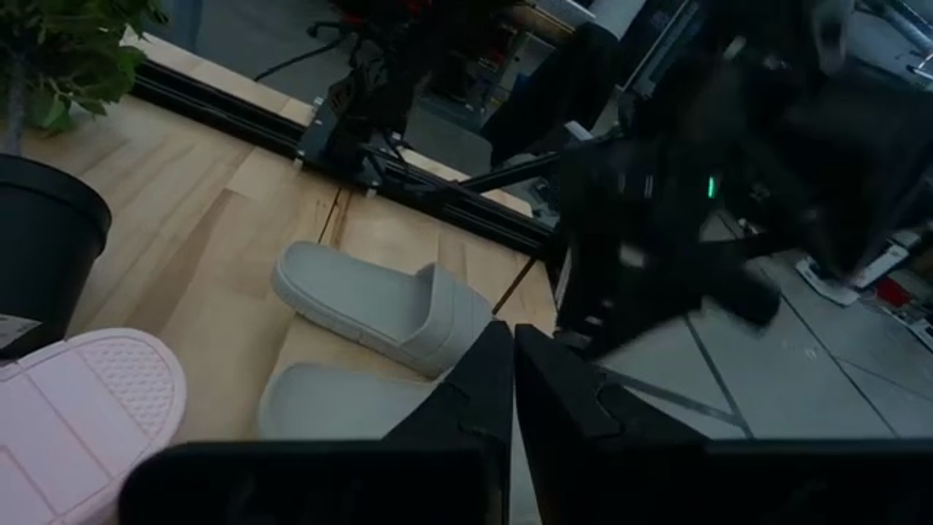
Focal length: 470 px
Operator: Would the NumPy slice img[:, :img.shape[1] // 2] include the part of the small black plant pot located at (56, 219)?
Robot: Yes.
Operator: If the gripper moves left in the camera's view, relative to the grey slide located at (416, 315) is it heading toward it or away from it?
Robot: Toward it.
